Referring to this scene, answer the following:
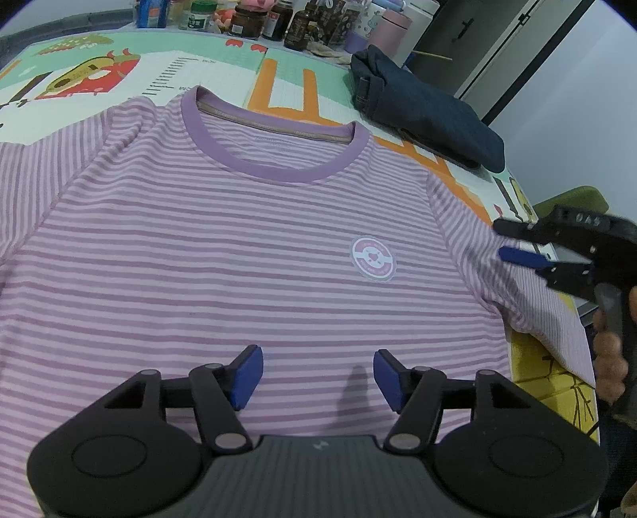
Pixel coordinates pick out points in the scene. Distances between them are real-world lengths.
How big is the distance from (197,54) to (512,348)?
0.57 meters

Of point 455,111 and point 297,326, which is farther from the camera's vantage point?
point 455,111

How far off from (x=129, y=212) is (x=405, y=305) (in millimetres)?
209

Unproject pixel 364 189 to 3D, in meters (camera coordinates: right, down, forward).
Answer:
(0.043, -0.086, 0.265)

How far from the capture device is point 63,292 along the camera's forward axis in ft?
0.41

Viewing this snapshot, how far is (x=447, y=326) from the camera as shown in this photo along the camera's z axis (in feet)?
0.73

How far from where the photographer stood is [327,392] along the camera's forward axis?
0.16 m

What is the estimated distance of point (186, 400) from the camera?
0.282 ft

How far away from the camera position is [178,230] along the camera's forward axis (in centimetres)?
17.5

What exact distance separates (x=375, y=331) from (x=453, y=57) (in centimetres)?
230.0

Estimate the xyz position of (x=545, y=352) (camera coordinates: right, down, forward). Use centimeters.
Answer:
(27.7, 8.5, 27.8)

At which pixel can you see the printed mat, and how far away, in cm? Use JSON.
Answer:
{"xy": [223, 67], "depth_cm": 32.9}

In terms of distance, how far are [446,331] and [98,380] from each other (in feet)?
0.79

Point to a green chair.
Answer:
(573, 199)

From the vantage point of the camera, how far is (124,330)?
0.14 m

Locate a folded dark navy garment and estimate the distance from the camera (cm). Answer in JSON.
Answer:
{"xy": [426, 116], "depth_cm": 35.9}

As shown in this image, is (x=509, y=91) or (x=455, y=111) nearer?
(x=455, y=111)

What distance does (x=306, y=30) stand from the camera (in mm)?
430

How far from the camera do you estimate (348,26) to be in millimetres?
473

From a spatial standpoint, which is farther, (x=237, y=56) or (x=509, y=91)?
(x=509, y=91)
